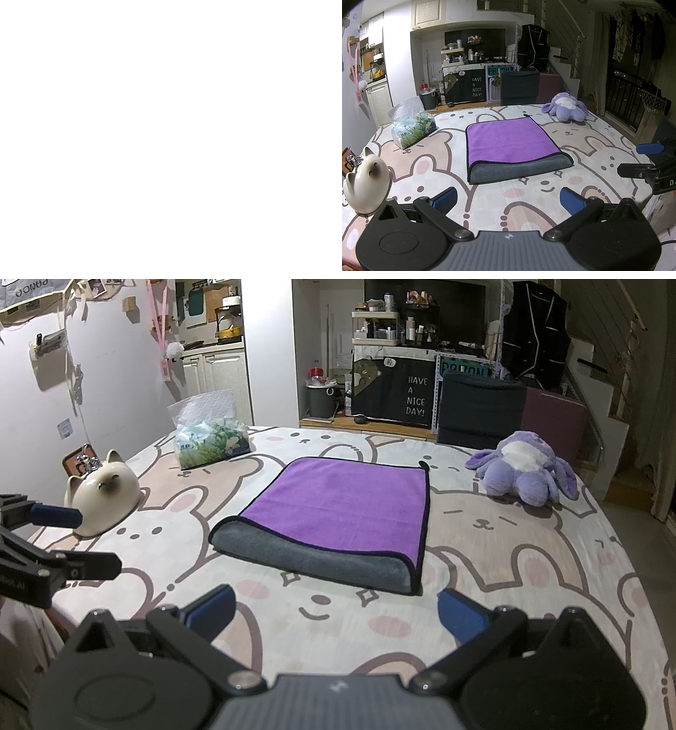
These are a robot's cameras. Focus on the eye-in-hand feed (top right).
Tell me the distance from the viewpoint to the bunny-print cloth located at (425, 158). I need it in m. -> 0.451 meters.
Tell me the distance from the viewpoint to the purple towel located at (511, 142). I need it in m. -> 0.526 meters.
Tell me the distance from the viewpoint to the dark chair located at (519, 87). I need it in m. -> 1.358 meters.
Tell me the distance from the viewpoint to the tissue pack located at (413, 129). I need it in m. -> 0.485 meters.
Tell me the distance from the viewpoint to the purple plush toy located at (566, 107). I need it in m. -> 0.657 meters.
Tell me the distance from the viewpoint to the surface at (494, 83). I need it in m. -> 2.082 meters.
